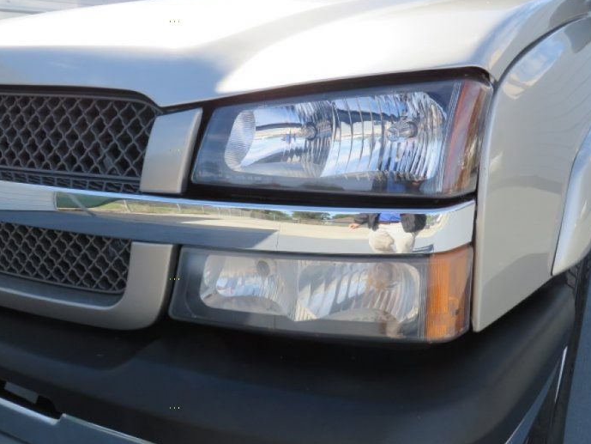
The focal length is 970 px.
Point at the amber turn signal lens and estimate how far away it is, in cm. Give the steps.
Location: (449, 294)
Edge pixels: (442, 339), (456, 249)
Apparent size = sqrt((456 - 442)**2 + (339 - 249)**2) = 91 px
Real size ~ 13.5 cm
Distance from the camera = focal length * real size / apparent size = 970 * 13.5 / 91 = 143.9 cm
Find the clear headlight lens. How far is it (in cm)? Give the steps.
Location: (328, 293)
Edge pixels: (176, 288), (469, 298)
Apparent size = sqrt((469 - 176)**2 + (298 - 288)**2) = 293 px
Real size ~ 44.1 cm
Distance from the camera = focal length * real size / apparent size = 970 * 44.1 / 293 = 146.0 cm
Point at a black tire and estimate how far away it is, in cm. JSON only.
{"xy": [553, 405], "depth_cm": 187.6}
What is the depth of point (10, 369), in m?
1.55
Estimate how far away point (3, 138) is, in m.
1.66
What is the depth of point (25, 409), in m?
1.57
